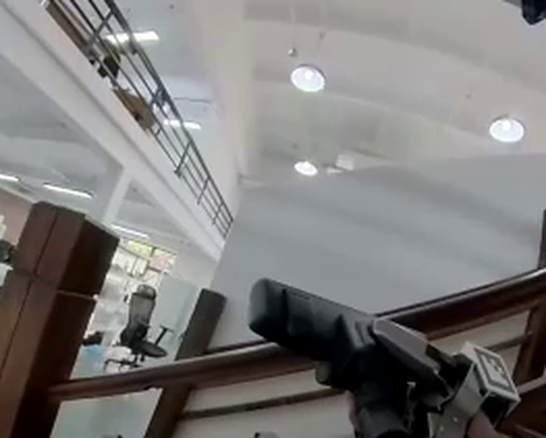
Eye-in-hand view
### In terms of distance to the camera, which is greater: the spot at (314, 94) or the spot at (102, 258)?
the spot at (314, 94)

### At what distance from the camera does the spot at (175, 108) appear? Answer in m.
4.30 m

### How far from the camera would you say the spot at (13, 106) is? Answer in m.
2.73 m

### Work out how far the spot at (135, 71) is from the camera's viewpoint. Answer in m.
3.34 m

